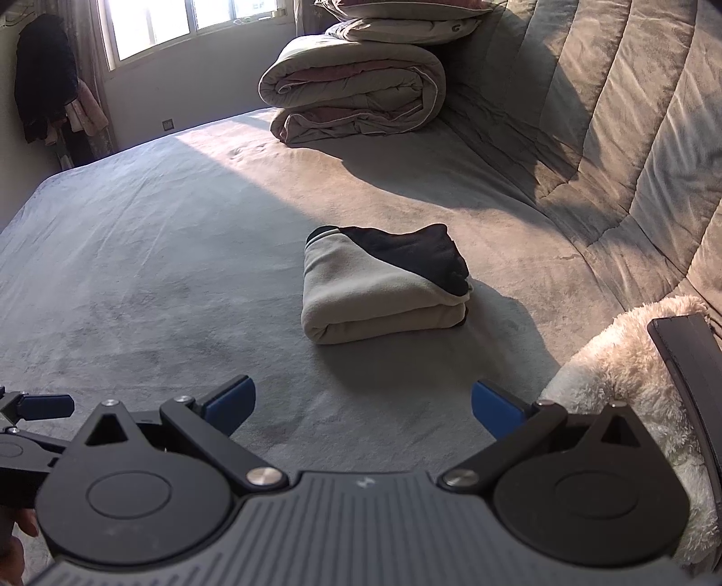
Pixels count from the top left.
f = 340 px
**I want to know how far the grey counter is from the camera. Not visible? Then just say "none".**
none

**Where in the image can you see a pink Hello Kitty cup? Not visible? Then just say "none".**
none

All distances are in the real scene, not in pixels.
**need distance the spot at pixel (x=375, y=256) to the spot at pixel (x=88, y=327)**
0.482 m.

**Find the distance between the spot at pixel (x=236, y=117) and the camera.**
1.186 m.

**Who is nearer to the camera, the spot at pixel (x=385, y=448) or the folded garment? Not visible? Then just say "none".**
The spot at pixel (x=385, y=448).

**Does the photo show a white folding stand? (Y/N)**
N.

